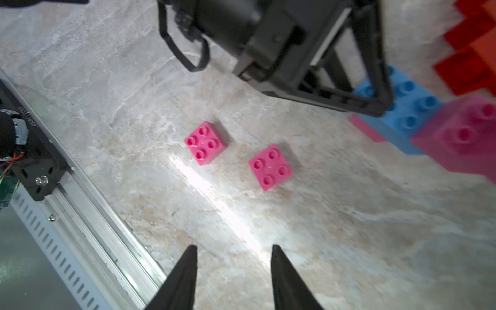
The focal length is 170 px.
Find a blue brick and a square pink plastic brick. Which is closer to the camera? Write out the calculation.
Blue brick: at (417, 105), depth: about 11.9 cm
Square pink plastic brick: at (269, 166), depth: about 16.3 cm
Comparison: 11.9 < 16.3
Answer: blue brick
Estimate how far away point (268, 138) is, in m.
0.18
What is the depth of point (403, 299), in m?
0.16
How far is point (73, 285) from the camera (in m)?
0.24
